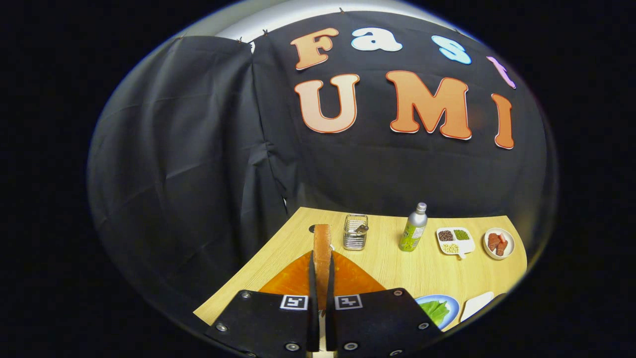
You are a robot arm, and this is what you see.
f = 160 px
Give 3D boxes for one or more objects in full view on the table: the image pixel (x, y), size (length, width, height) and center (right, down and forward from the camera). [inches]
metal wire basket: [356, 225], [5.1, 2.9, 5.3], [4.9, 7.4, 20.0] in

